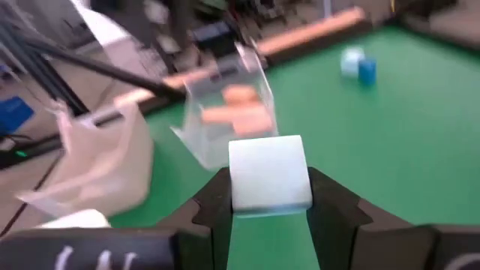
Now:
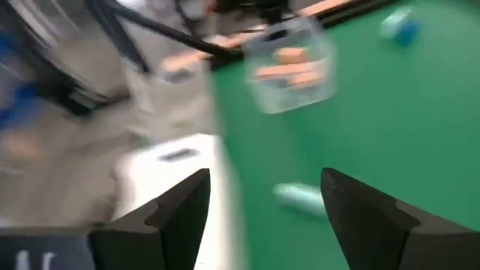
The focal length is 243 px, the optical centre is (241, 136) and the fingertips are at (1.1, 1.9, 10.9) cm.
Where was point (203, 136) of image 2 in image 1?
[94, 212]
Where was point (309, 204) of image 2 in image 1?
out of view
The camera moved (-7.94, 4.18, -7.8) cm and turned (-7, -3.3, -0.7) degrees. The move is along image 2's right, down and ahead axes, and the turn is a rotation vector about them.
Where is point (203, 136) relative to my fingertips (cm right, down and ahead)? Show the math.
Match in image 1: (94, 212)
Lens distortion: small
Corrected for the turn = (94, 212) rotated by (7, 3.3, 0.7) degrees = (116, 177)
Disparity in x = 116 - 203 = -87 px
Pixels from centre = 116 - 241 = -125 px
Depth = (focal length * move right - pixels from centre * move ahead) / disparity = (243 * (-7.94) - (-125) * (-7.8)) / (-87) = (-1929.42 - 975) / (-87) = -2904.42 / (-87) = 33.4 cm
Right of the camera = (x - centre x) * depth / focal length = (203 - 241) * 33.4 / 243 = -5.2 cm
Down from the camera = (y - centre y) * depth / focal length = (136 - 136) * 33.4 / 243 = 0.0 cm
Offset = (right, down, depth) - fingertips = (-5.2, 0.0, 33.4) - (1.1, 1.9, 10.9) = (-6.3, -1.9, 22.5) cm
Between the fingers? no
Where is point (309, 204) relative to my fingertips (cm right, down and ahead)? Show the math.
Match in image 1: out of view, so can't triangulate
Depth by eye ≈ 27.7 cm
Right of the camera ≈ 7.9 cm
Down from the camera ≈ 7.8 cm
Offset = (right, down, depth) - fingertips = (7.9, 7.8, 27.7) - (1.1, 1.9, 10.9) = (6.8, 5.9, 16.8) cm
Between the fingers? no
